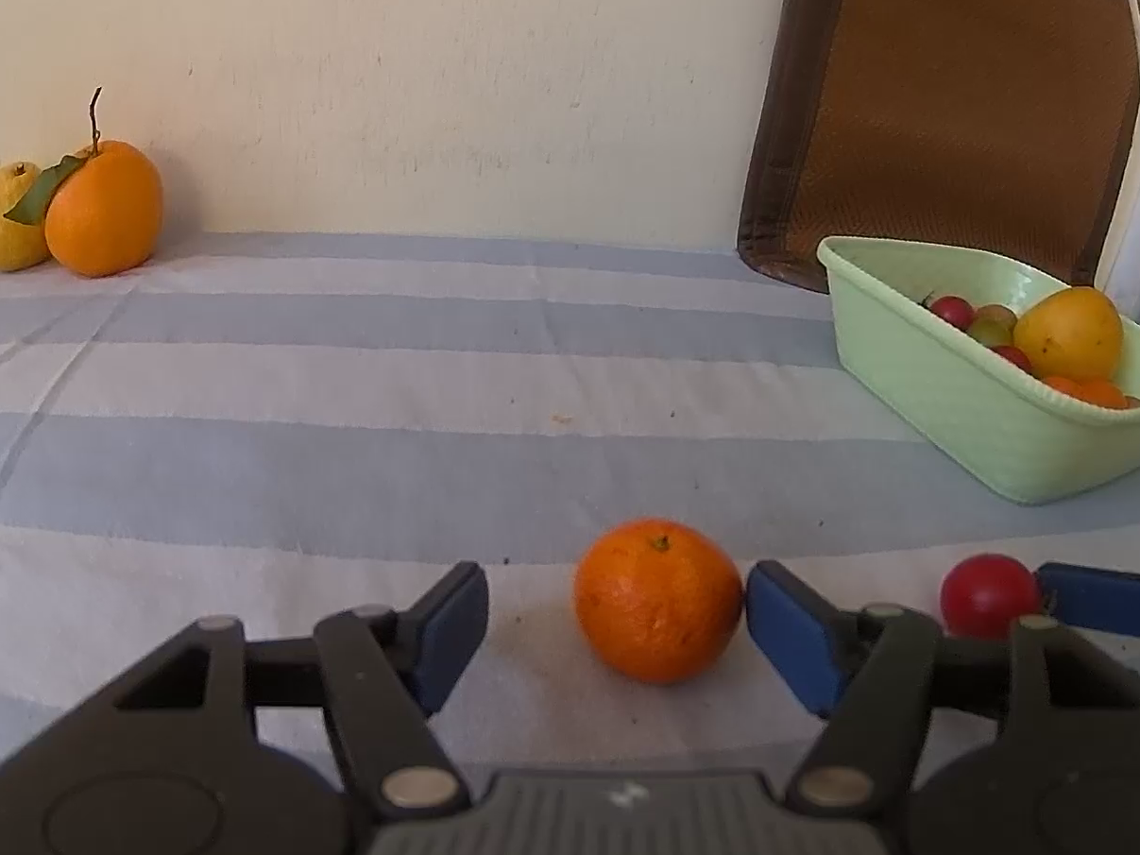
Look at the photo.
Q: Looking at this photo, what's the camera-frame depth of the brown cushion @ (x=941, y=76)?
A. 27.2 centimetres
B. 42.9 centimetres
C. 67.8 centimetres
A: B
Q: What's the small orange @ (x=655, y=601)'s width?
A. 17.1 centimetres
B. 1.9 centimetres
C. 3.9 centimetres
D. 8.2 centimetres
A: C
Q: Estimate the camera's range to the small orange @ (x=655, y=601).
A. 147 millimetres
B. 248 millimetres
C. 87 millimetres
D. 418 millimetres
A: A
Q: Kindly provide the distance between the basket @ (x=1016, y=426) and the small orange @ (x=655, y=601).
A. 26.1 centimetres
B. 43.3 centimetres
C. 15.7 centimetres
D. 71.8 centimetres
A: C
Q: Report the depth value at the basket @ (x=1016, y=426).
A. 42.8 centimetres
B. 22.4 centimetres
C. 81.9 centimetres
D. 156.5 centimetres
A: B
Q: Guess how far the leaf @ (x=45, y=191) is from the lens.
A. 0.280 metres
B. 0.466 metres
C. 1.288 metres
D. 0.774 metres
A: A
